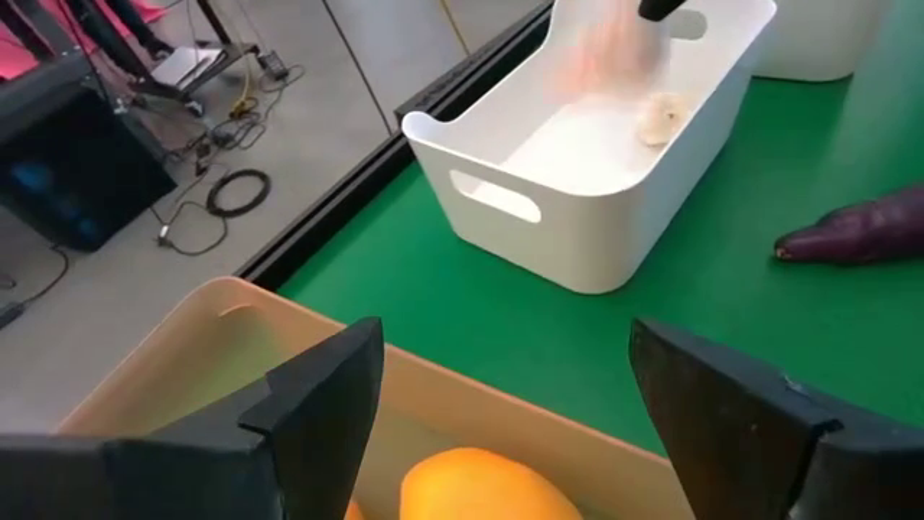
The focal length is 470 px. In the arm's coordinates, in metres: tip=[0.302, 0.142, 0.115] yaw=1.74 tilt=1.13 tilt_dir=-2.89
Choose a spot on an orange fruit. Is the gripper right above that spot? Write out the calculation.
Orange fruit: pixel (477, 488)
Going straight down, the gripper lands at: (536, 468)
Offset right in the picture ≈ -0.020 m
Offset up in the picture ≈ -0.007 m
Picture right, in the arm's axes = (cos(yaw), sin(yaw)) = (cos(1.74), sin(1.74)) = (-0.168, 0.986)
Picture up, in the arm's axes = (-sin(yaw), cos(yaw)) = (-0.986, -0.168)
Move = offset right × picture right + offset up × picture up = -0.020 × (-0.168, 0.986) + (-0.007) × (-0.986, -0.168) = (0.010, -0.019) m
Goal = tip + move = (0.302, 0.142) + (0.010, -0.019) = (0.312, 0.123) m
Length of the move = √(0.010² + (-0.019)²) = 0.021 m
Lined up (within 0.02 m)? 0.021 ≥ 0.02, so no
